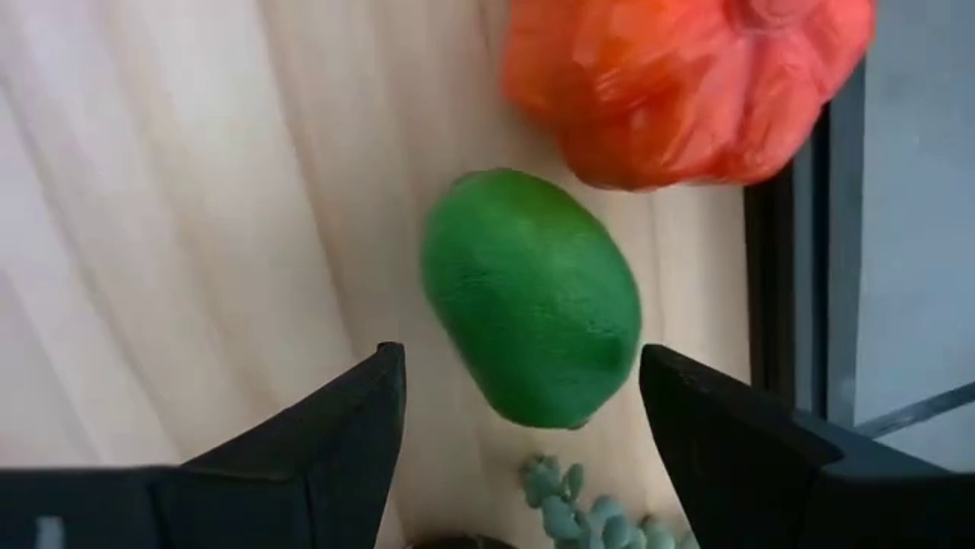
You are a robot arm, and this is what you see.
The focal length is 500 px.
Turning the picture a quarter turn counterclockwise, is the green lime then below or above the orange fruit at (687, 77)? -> below
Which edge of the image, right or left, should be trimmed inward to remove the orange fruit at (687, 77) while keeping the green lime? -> right
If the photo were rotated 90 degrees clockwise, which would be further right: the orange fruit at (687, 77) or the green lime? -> the orange fruit
